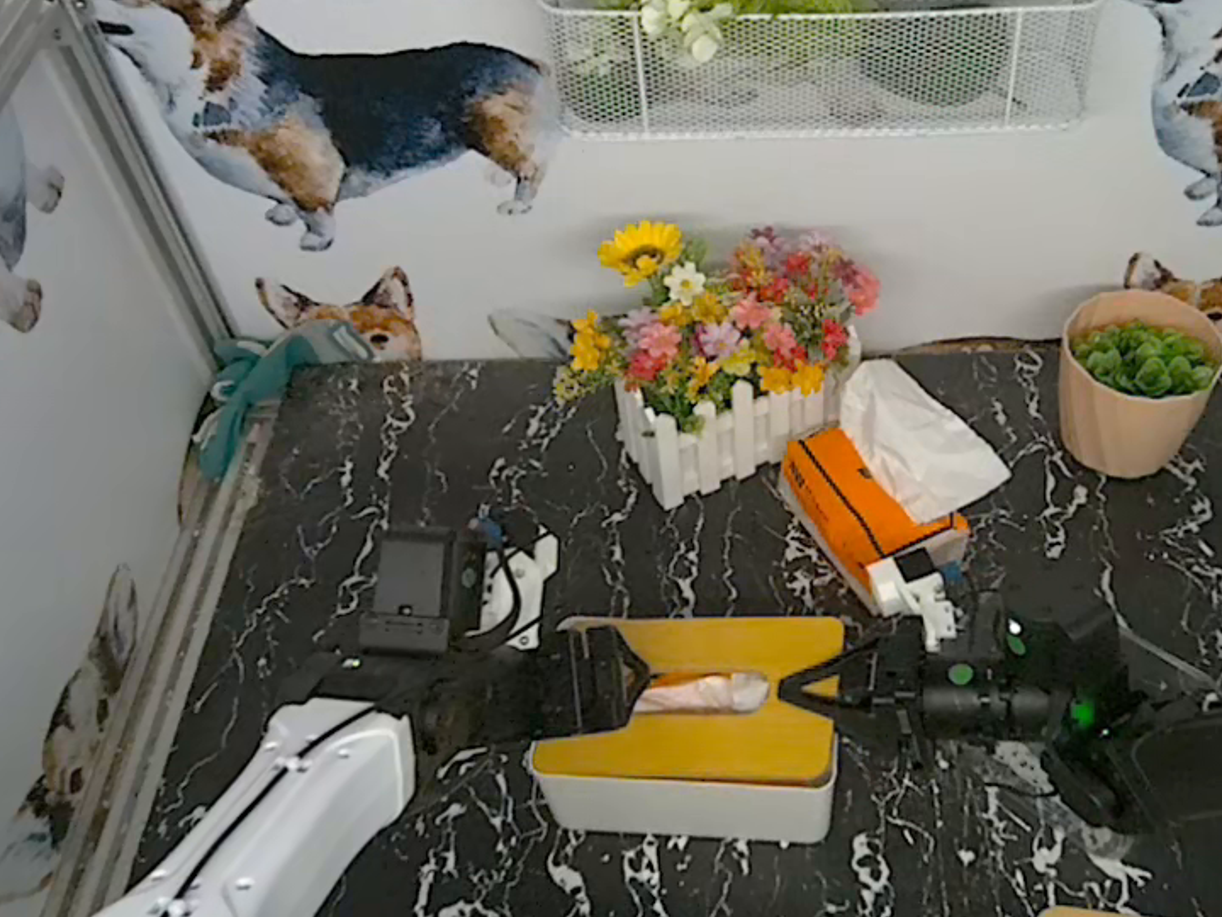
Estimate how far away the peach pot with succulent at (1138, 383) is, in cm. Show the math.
True size ≈ 12.6 cm
Opposite edges: (1059, 383), (1216, 383)
Size in pixels = 1216 − 1059 = 157 px
Focal length ≈ 1270 px
Depth = focal length × true size ÷ size in pixels = 1270 × 12.6 ÷ 157 = 101.9 cm
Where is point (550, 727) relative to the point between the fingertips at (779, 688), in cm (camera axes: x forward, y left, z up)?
-7.2, 14.2, -1.2
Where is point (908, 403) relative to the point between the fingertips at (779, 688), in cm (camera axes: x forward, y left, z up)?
17.6, -10.4, 20.3
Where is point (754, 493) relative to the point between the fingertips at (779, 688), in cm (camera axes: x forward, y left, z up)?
27.9, 2.5, 12.7
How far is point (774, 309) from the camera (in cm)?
104.2
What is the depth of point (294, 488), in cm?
115.1
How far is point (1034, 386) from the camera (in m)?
1.224
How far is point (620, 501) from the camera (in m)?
1.132
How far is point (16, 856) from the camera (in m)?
0.910
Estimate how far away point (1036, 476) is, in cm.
115.7
